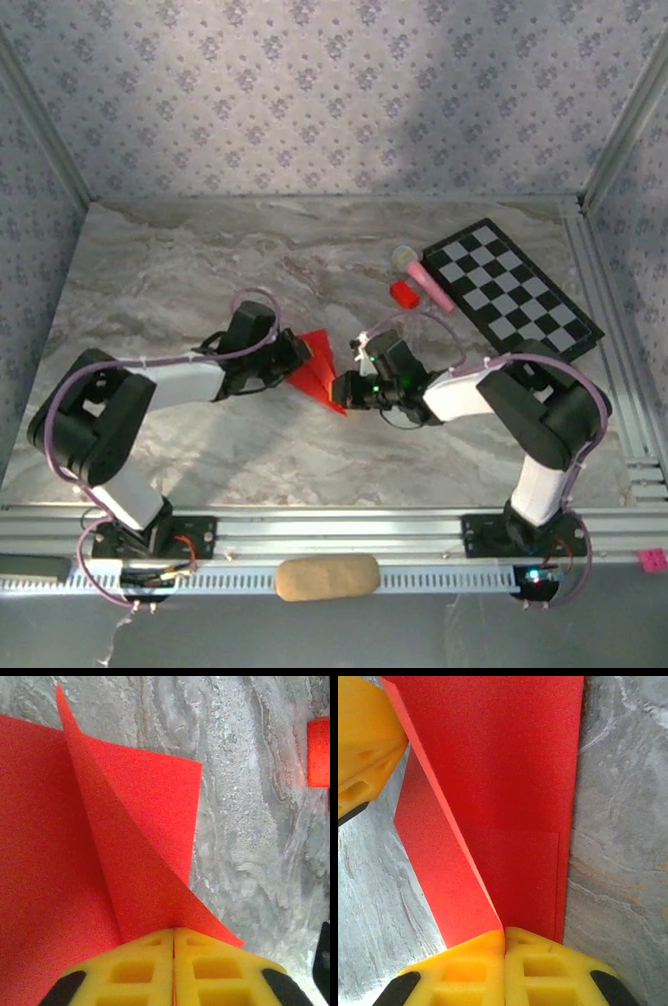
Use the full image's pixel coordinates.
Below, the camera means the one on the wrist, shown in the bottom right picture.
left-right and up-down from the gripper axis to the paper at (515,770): right: 0.3 cm, up: 5.5 cm
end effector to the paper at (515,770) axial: 1.7 cm
